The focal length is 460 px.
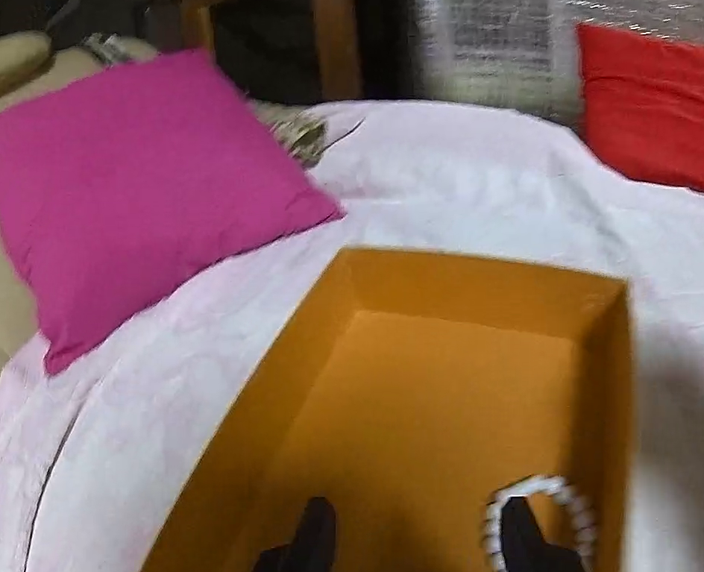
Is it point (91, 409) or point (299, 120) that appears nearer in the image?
point (91, 409)

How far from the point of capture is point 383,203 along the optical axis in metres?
0.605

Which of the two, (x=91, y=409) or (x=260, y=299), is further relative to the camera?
(x=260, y=299)

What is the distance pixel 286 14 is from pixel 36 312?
0.775m

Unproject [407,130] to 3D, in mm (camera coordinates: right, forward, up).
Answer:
(77, 675, 243)

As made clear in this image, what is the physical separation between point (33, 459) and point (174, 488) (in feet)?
0.571

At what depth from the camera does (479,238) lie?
470 mm

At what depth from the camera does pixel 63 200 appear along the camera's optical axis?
0.421 meters

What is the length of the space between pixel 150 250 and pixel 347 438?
307 millimetres

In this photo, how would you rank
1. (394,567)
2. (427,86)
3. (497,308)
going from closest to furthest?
(394,567) < (497,308) < (427,86)

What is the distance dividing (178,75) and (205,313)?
0.355m

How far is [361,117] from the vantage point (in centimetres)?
71.2

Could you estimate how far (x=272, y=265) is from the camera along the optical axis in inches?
19.17

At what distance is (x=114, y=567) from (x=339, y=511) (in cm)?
16.1

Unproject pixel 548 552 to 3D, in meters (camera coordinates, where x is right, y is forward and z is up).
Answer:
(0.040, 0.076, -0.053)

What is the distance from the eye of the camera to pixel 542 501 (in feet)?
0.664

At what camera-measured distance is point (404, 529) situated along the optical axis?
0.684ft

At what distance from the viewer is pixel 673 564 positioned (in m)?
0.159

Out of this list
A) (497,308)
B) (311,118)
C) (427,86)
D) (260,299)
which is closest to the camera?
(497,308)

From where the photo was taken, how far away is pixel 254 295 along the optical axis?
0.439 m

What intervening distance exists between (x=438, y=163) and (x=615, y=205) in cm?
24.6

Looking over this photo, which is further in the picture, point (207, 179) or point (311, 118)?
point (311, 118)

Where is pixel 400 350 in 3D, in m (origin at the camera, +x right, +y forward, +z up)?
(0.033, 0.316, -0.045)
